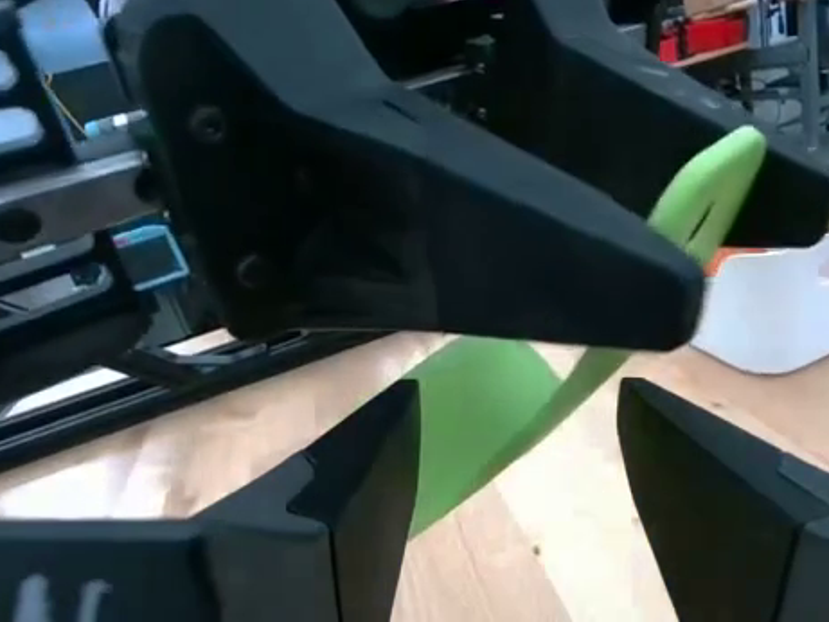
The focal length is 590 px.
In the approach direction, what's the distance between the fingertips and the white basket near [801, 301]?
197 millimeters
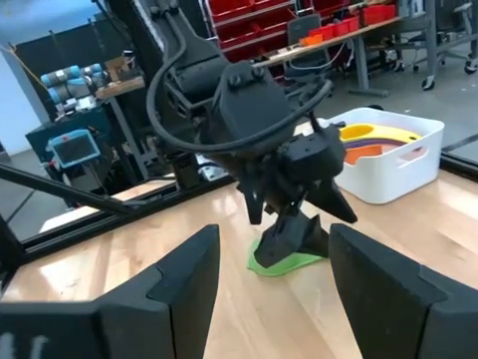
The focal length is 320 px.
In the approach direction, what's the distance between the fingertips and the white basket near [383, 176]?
309 millimeters
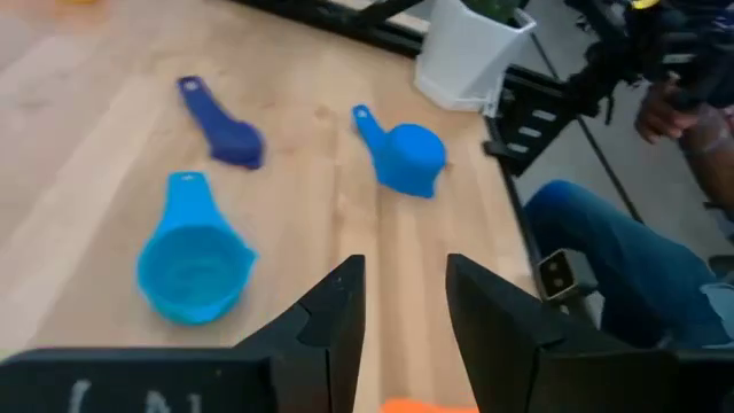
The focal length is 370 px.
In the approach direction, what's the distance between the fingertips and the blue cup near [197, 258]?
162 millimeters
